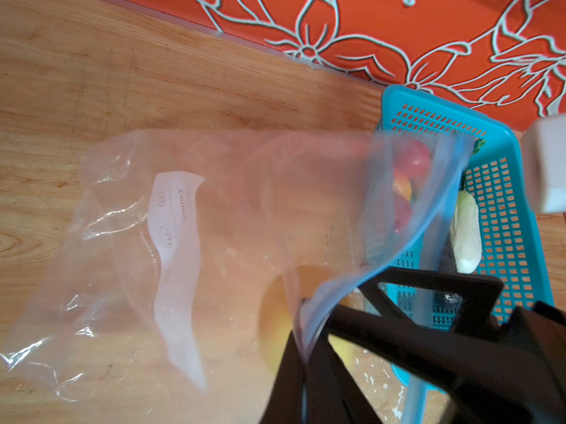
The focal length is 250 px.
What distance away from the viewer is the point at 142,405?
279mm

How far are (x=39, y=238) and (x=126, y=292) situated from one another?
106mm

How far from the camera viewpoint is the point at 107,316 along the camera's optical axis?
290 mm

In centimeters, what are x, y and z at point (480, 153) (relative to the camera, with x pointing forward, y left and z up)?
(41.3, -35.8, 9.9)

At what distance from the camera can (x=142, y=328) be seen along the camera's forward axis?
0.294 meters

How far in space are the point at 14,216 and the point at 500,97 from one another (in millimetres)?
839

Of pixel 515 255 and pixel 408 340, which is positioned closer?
pixel 408 340

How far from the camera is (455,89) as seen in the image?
1.606 ft

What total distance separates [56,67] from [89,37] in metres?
0.062

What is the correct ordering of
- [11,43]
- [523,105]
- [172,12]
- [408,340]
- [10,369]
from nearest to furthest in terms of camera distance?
[408,340], [10,369], [11,43], [172,12], [523,105]

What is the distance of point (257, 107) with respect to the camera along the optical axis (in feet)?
1.297

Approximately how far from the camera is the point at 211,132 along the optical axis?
0.367 metres

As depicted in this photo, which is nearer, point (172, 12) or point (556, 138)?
point (556, 138)

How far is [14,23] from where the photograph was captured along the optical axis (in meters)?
0.337

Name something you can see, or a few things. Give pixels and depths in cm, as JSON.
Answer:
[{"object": "zip-top bag", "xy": [105, 218], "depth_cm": 31.1}]

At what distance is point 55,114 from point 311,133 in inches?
13.43

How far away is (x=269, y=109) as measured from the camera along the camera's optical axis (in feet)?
1.310

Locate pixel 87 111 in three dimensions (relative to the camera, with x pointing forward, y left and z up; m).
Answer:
(0.334, 0.252, 0.122)
